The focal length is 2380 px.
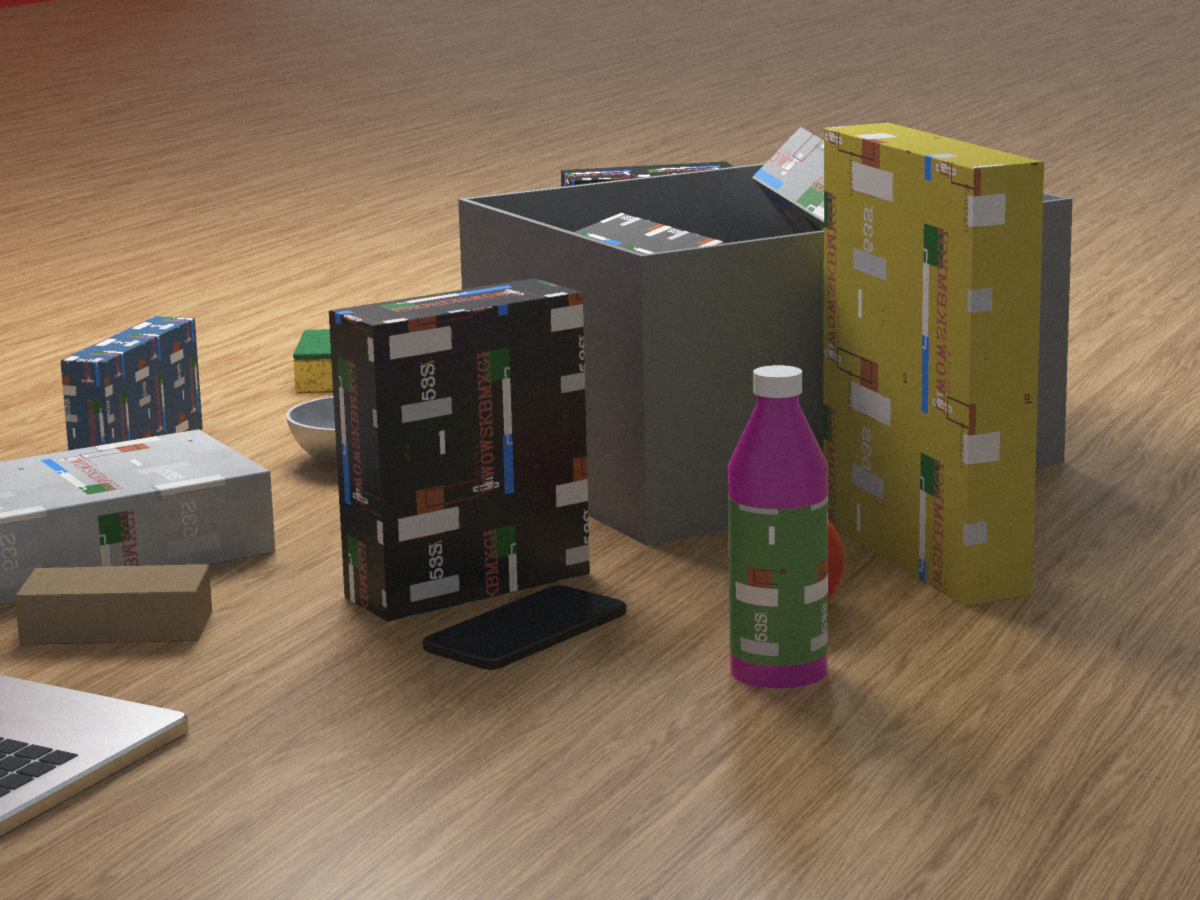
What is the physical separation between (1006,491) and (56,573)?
2.143 feet

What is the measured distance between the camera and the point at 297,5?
6.17 metres

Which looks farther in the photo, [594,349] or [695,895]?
[594,349]

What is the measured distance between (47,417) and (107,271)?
2.237 feet

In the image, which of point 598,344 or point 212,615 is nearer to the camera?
point 212,615

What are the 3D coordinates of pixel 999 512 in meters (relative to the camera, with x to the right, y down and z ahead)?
(0.273, 0.043, 1.622)

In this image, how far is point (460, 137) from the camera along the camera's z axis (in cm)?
382.5

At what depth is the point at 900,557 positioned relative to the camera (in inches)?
67.32

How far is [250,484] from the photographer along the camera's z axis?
5.771ft

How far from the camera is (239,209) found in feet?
10.58

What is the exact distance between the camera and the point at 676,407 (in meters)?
1.76

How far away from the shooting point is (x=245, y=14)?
5959mm

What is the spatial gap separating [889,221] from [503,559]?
35.9 cm

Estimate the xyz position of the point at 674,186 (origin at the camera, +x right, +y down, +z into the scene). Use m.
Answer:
(0.065, -0.229, 2.063)

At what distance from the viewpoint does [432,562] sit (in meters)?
1.64

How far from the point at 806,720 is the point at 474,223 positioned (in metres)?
0.66

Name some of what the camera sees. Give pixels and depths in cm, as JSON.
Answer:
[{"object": "bottle", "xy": [778, 541], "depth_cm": 146.7}]

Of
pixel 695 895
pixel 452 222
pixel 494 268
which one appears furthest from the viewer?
pixel 452 222
